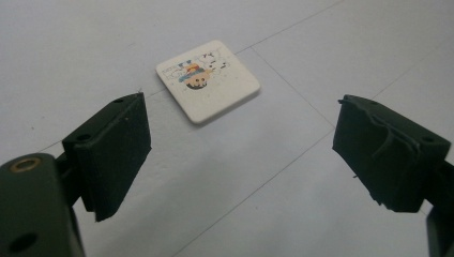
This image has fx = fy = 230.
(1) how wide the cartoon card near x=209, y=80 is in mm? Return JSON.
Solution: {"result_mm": 54}
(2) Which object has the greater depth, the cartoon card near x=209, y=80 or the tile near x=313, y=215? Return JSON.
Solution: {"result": "cartoon card"}
